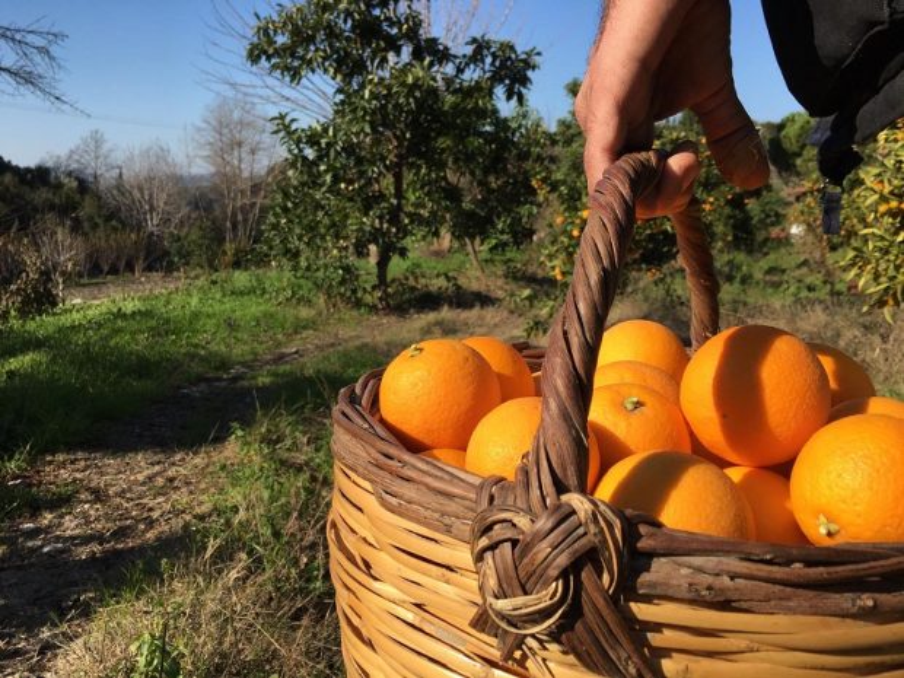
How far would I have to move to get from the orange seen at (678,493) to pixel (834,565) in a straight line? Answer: Around 8.2 centimeters
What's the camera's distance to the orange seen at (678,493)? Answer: Around 49.8 centimeters
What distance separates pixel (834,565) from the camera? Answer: Around 44.1 centimeters
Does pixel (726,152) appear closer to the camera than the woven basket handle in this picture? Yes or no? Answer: No
